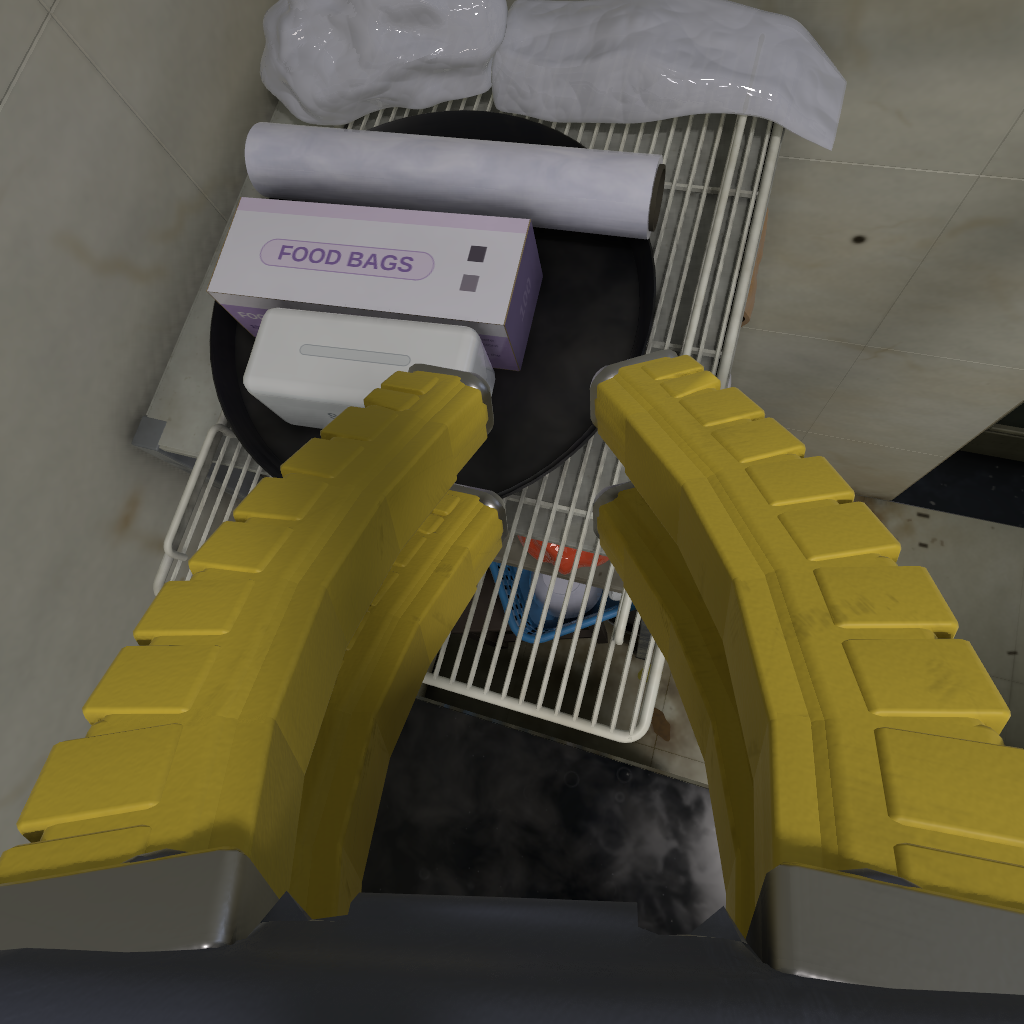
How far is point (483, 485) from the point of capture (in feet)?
1.44

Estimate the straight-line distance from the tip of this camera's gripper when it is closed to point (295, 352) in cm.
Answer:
31.2

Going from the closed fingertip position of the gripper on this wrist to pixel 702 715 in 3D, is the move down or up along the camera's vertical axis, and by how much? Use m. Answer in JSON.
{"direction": "down", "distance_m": 0.044}

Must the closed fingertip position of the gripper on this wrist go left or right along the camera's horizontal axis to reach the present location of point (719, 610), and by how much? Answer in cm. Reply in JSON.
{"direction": "right", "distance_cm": 2.1}

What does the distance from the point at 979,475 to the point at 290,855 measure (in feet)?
5.23

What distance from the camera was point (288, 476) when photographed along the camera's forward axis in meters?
0.11

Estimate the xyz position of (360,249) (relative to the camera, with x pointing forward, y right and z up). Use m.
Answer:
(0.431, -0.098, 0.169)

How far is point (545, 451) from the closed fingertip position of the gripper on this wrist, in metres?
0.29

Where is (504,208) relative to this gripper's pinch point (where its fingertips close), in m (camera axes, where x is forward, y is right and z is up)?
(0.289, -0.012, 0.187)

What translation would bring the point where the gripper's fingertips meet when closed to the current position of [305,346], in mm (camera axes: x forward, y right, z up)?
(265, -135, 91)

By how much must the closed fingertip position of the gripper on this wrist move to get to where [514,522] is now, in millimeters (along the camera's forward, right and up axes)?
(286, -6, -18)

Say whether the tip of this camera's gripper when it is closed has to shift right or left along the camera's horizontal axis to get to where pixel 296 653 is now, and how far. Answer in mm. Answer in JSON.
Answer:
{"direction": "left", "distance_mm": 34}

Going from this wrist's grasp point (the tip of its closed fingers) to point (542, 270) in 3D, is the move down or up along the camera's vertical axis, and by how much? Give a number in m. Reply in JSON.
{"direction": "up", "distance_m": 0.160}

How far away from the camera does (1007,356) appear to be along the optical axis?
81.5 cm

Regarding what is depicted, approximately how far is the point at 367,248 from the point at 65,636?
1.192ft

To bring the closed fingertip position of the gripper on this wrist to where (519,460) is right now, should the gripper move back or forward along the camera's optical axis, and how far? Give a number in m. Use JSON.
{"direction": "forward", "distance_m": 0.292}

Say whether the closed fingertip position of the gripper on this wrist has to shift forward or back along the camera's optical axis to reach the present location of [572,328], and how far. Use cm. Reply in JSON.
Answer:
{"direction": "forward", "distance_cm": 31.1}

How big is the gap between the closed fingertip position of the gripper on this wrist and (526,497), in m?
0.29

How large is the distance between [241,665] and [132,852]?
2.2 cm

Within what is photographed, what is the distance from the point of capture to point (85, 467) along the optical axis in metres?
0.48
